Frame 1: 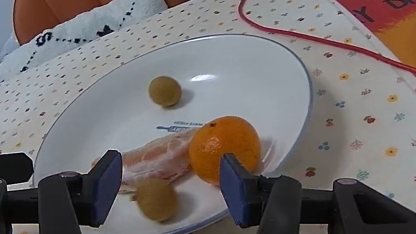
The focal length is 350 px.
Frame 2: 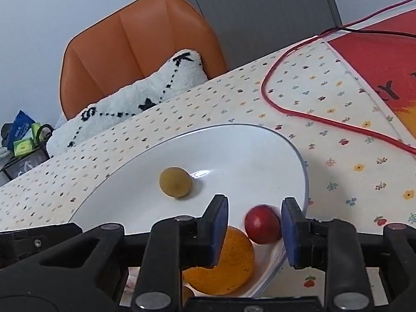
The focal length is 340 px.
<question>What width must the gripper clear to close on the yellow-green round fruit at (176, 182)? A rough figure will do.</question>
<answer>around 29 mm</answer>
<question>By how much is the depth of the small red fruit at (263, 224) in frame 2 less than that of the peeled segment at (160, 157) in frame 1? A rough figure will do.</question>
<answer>40 mm</answer>
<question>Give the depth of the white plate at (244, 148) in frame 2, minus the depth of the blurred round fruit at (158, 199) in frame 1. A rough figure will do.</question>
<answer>71 mm</answer>
